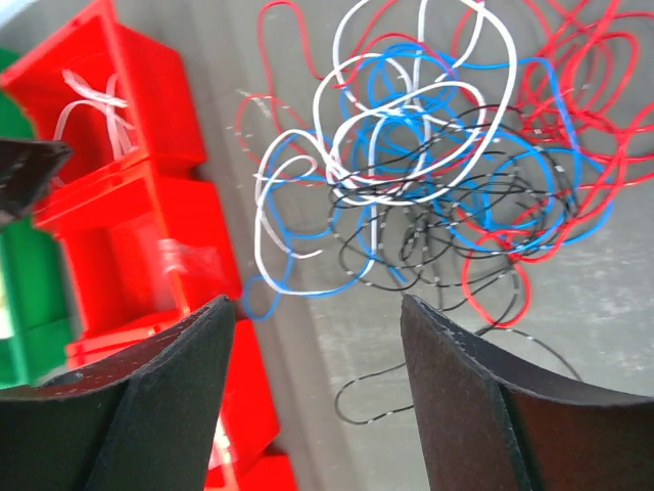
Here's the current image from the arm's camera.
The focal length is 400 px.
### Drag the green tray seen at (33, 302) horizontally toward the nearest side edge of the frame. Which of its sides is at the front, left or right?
left

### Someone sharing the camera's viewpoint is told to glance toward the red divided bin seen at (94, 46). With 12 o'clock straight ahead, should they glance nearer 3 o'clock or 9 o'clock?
9 o'clock

